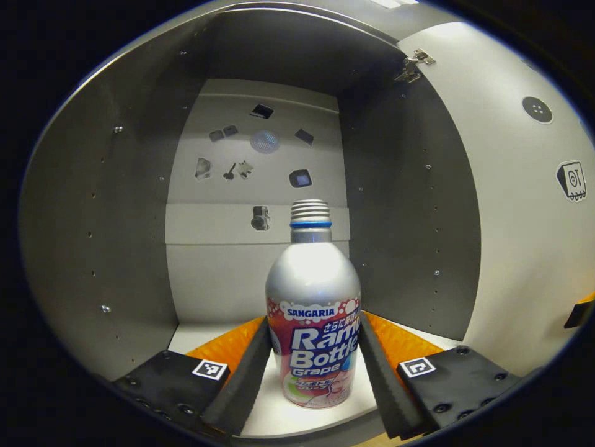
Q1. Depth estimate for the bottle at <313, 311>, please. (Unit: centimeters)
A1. Approximately 9.4 cm.

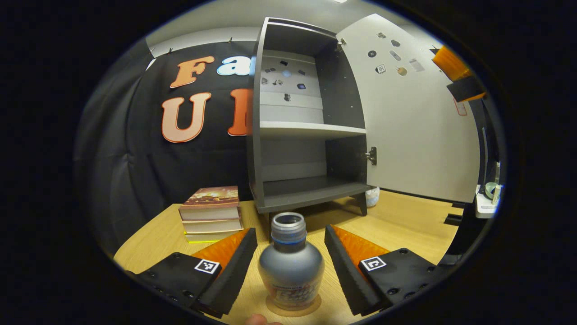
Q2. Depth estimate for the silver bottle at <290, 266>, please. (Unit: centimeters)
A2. Approximately 9.5 cm.

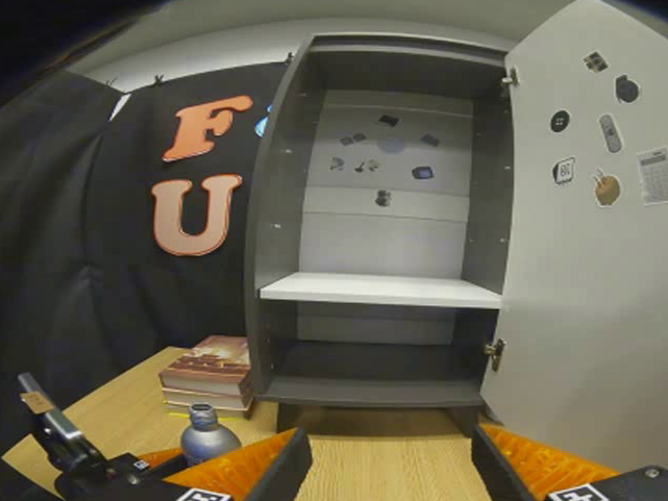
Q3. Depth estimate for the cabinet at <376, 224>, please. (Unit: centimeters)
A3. Approximately 77.8 cm.

